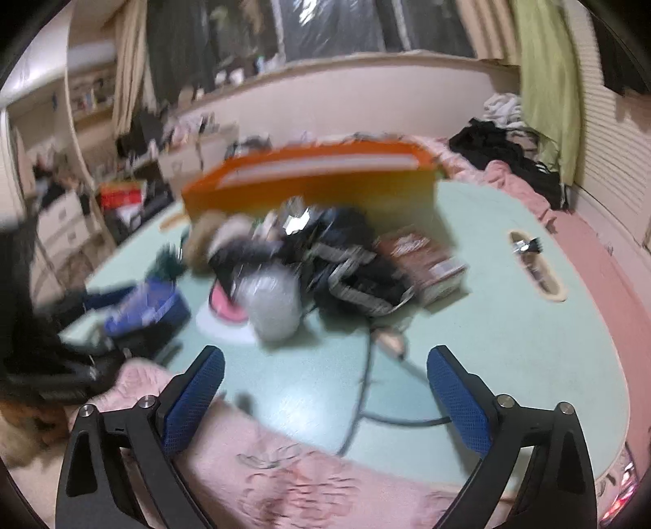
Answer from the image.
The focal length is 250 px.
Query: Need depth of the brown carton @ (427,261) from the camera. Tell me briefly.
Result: Maybe 16 centimetres.
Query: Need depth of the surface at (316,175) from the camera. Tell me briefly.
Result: Maybe 18 centimetres.
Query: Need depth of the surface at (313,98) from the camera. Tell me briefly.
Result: Maybe 122 centimetres.
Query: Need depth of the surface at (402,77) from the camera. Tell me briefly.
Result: Maybe 100 centimetres.
